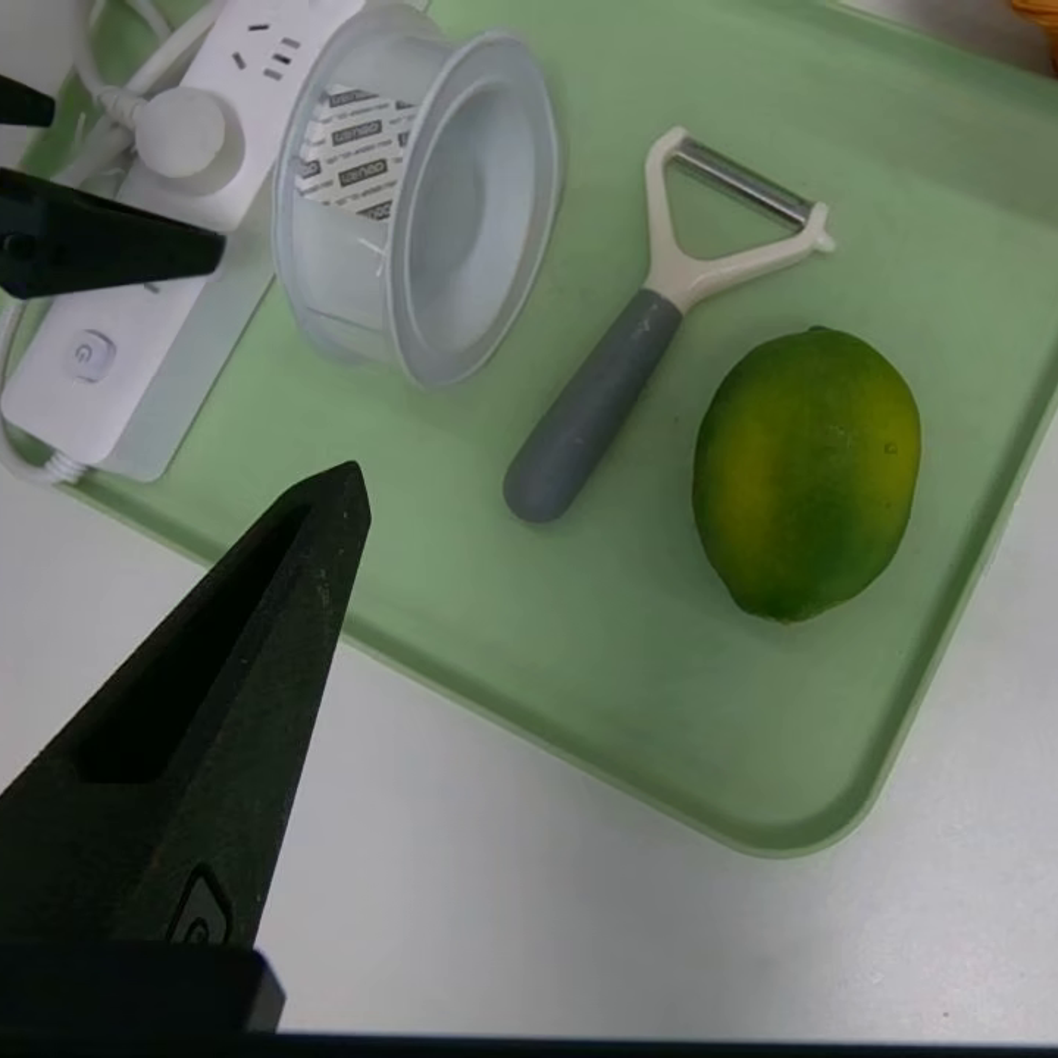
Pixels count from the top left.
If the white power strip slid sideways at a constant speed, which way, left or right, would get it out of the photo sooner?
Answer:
left
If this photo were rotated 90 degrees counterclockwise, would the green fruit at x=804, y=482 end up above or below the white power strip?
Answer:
above
